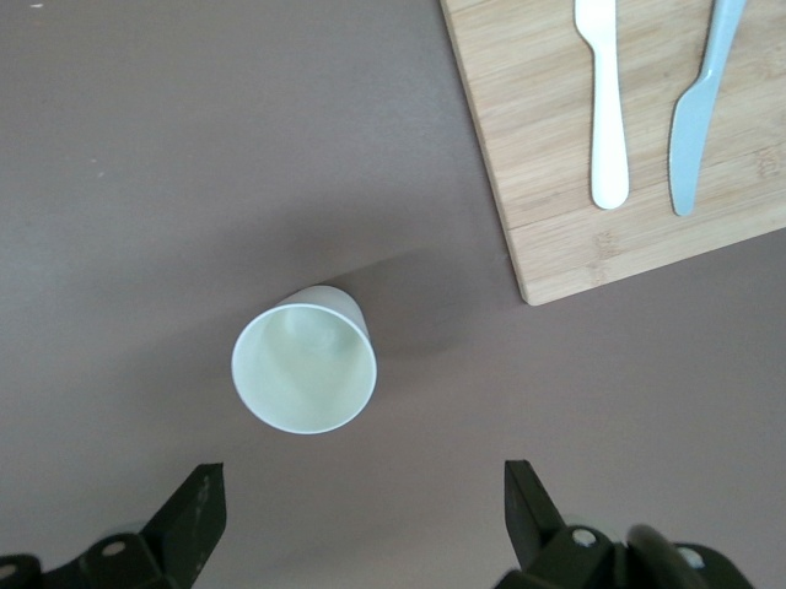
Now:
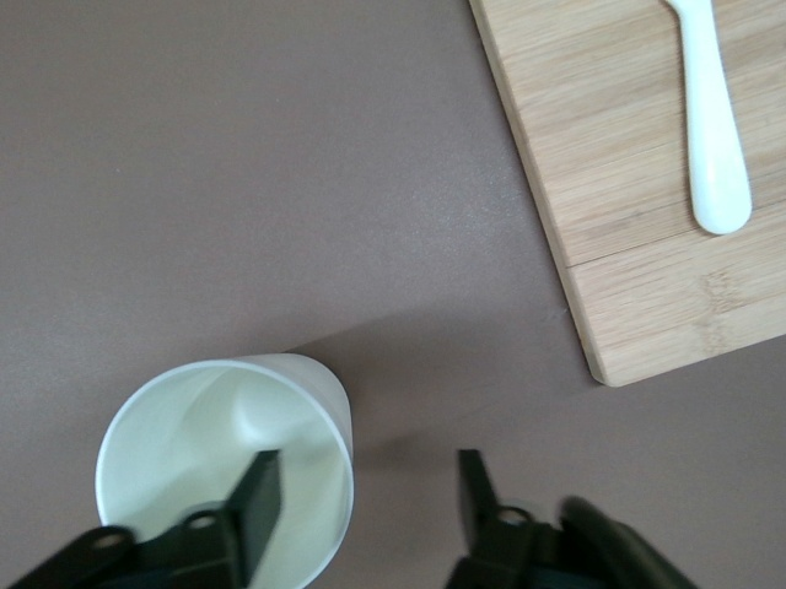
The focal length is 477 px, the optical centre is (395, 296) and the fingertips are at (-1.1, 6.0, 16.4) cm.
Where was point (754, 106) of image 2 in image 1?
[639, 118]
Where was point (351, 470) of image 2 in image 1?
[374, 358]
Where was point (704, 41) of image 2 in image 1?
[608, 71]
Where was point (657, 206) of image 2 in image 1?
[569, 188]
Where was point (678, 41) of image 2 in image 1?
[592, 70]
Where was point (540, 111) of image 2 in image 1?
[495, 120]
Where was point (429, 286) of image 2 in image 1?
[415, 239]
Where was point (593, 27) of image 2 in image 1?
[535, 58]
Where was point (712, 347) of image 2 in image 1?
[597, 281]
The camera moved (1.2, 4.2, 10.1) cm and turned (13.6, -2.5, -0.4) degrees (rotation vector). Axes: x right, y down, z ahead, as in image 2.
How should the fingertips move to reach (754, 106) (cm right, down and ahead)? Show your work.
Same point in image 1: (639, 118)
Lens distortion: small
With the camera's turn undone = (639, 118) rotated by (-13.6, 2.5, 0.4) degrees = (652, 238)
Parallax in y = 238 - 106 = 132 px
Pixels from centre = 238 - 296 = -58 px
Depth = (focal length * move down - pixels from centre * move ahead) / parallax = (477 * 4.2 - (-58) * 10.1) / 132 = (2003.4 - (-585.8)) / 132 = 2589.2 / 132 = 19.6 cm
Right of the camera ~ 14.9 cm
Down from the camera ~ -7.9 cm
Offset = (right, down, depth) - fingertips = (14.9, -7.9, 19.6) - (-1.1, 6.0, 16.4) = (16.0, -13.9, 3.2) cm
Between the fingers? no
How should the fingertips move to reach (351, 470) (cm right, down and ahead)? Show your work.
Same point in image 1: (374, 358)
Lens distortion: small
With the camera's turn undone = (374, 358) rotated by (-13.6, 2.5, 0.4) degrees = (393, 479)
Parallax in x = 393 - 351 = 42 px
Pixels from centre = 393 - 395 = -2 px
Depth = (focal length * move right - pixels from centre * move ahead) / parallax = (477 * 1.2 - (-2) * 10.1) / 42 = (572.4 - (-20.2)) / 42 = 592.6 / 42 = 14.1 cm
Right of the camera = (x - centre x) * depth / focal length = (351 - 395) * 14.1 / 477 = -1.3 cm
Down from the camera = (y - centre y) * depth / focal length = (470 - 296) * 14.1 / 477 = 5.1 cm
Offset = (right, down, depth) - fingertips = (-1.3, 5.1, 14.1) - (-1.1, 6.0, 16.4) = (-0.2, -0.9, -2.3) cm
Between the fingers? maybe
